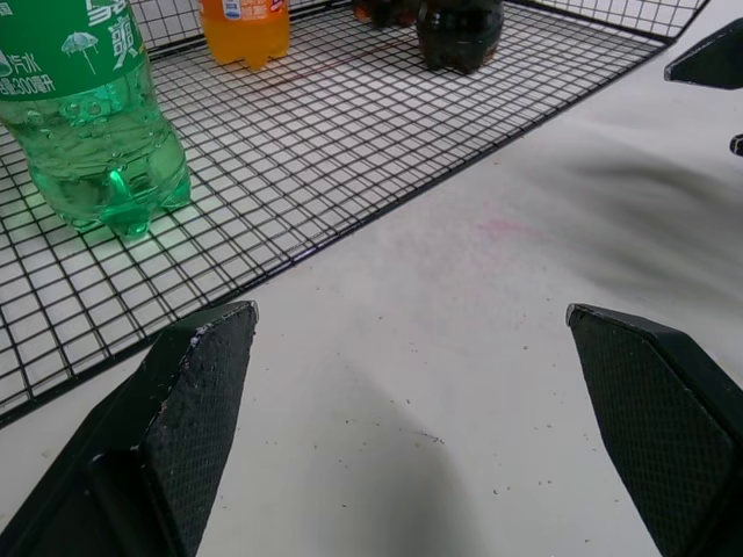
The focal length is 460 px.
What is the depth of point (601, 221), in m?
0.21
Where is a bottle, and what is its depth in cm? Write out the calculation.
Pixel: (244, 29)
Edges: (206, 34), (288, 34)
Size in the image = 288 - 206 = 82 px
True size ~ 5.6 cm
Depth = focal length * true size / size in the image = 460 * 5.6 / 82 = 31.4 cm
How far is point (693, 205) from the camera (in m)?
0.21
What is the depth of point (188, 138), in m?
0.27
